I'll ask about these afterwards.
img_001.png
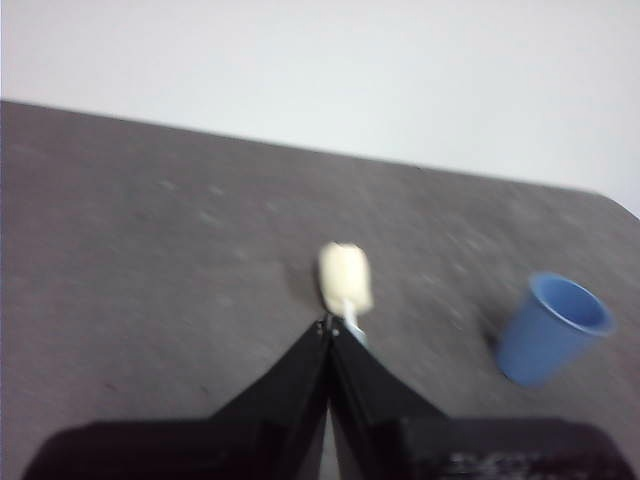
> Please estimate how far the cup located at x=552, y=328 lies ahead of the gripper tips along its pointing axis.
10.3 inches
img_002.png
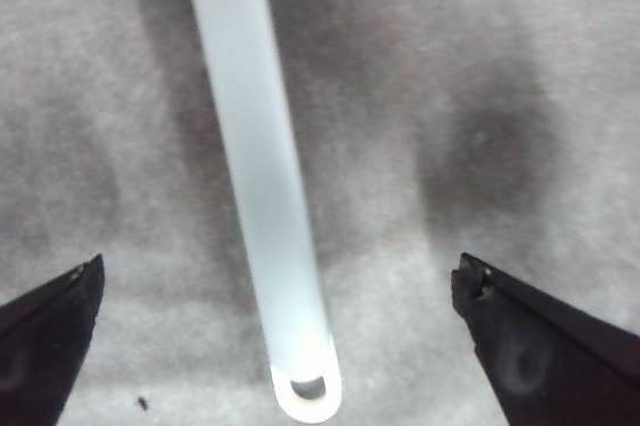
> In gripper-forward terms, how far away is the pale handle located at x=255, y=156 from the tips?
0.9 inches
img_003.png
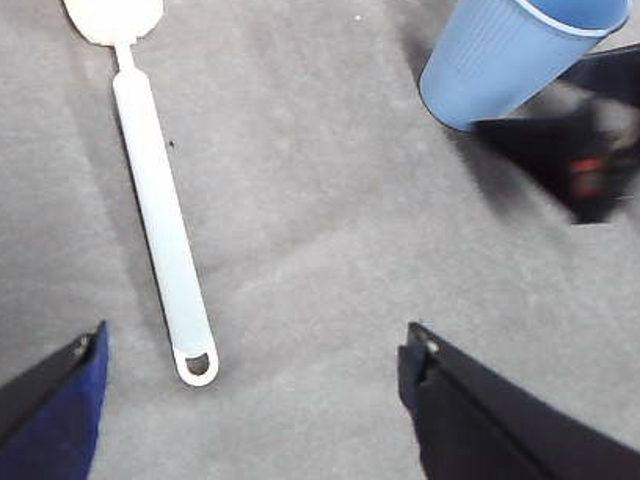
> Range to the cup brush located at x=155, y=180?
13.8 inches
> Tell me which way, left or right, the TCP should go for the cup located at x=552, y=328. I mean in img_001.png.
right
